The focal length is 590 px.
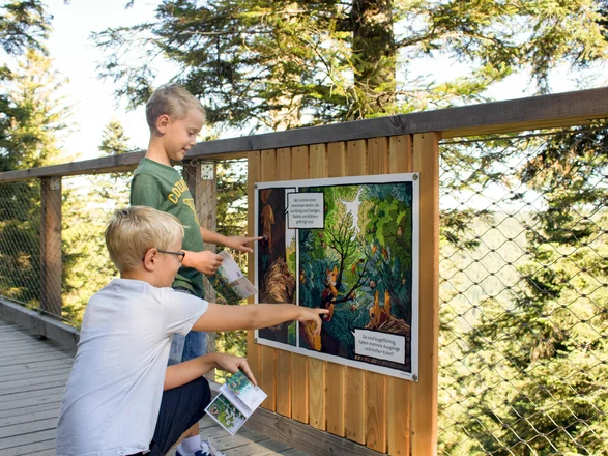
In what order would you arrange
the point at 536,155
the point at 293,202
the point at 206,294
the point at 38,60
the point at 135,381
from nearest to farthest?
1. the point at 135,381
2. the point at 293,202
3. the point at 206,294
4. the point at 536,155
5. the point at 38,60

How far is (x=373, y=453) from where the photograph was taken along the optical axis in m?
2.29

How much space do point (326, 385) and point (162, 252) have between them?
3.33ft

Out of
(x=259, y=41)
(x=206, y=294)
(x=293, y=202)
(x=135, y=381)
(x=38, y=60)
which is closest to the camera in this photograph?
(x=135, y=381)

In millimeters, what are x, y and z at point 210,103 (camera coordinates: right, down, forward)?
(-1742, -2331, 11063)

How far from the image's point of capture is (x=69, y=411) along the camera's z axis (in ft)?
5.49

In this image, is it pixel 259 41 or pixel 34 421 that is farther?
pixel 259 41

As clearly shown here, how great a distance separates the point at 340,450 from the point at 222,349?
7587 millimetres

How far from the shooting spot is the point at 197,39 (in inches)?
439

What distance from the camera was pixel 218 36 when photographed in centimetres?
1083

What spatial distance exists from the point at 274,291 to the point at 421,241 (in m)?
0.81

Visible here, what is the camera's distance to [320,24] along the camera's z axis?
365 inches

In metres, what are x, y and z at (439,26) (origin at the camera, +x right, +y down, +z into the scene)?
(2.08, -3.09, 9.18)

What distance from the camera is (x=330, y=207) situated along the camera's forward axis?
2.44 metres

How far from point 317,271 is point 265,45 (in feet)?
22.6

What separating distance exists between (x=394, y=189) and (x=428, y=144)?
8.3 inches

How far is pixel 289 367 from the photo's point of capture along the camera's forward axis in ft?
8.70

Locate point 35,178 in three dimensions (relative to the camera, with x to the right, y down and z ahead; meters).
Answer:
(-2.34, -0.43, 5.12)

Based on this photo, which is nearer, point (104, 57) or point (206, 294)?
point (206, 294)

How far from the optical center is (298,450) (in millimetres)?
2633

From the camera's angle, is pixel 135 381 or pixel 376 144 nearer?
pixel 135 381

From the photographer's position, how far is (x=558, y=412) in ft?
27.1

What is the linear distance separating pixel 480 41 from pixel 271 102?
3.54 meters
